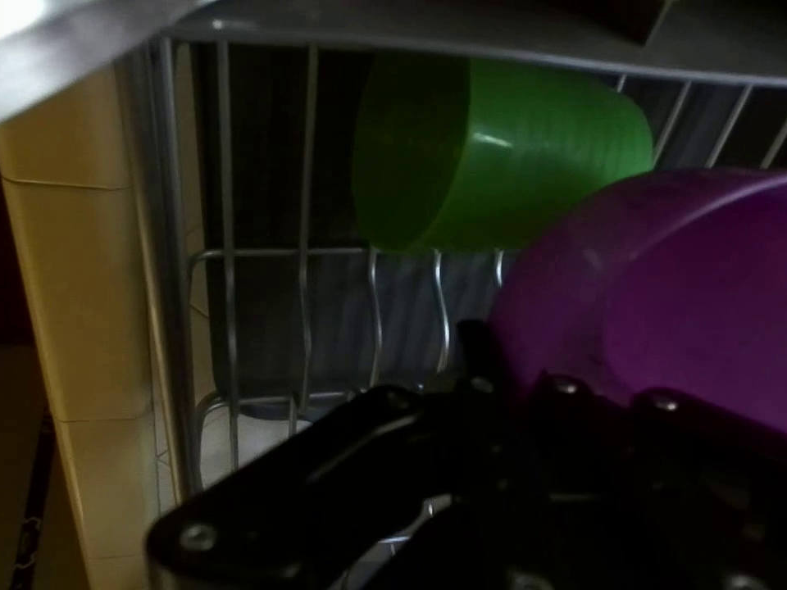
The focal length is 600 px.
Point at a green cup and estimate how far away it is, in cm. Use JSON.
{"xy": [502, 156], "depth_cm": 16.5}
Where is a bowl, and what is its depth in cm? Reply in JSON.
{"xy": [757, 304], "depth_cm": 17.6}
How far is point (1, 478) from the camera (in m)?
0.901
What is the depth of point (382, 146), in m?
0.193
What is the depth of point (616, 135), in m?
0.186
